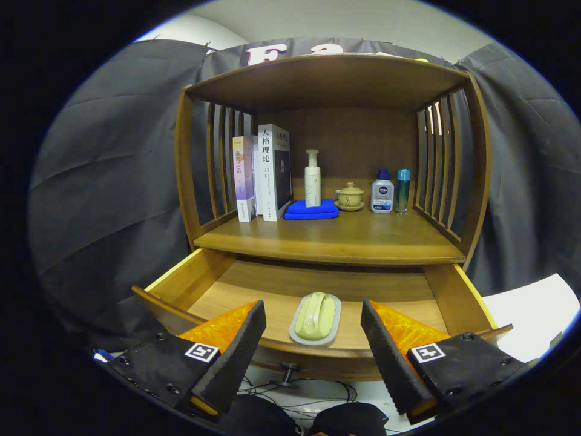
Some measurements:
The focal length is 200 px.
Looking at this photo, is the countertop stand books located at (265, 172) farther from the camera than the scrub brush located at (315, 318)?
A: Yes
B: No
A: Yes
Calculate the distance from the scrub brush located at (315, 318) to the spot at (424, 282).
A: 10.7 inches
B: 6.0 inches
A: 10.7 inches
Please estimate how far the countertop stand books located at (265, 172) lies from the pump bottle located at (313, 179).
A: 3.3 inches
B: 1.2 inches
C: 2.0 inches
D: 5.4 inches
D: 5.4 inches
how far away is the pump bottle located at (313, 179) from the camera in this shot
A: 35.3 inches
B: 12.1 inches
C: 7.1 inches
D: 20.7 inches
D: 20.7 inches
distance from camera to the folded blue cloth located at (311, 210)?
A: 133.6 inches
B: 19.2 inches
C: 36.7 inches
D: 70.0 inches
B: 19.2 inches
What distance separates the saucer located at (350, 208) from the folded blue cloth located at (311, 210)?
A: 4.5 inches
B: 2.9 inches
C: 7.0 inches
A: 4.5 inches
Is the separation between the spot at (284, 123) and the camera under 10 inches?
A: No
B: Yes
A: No
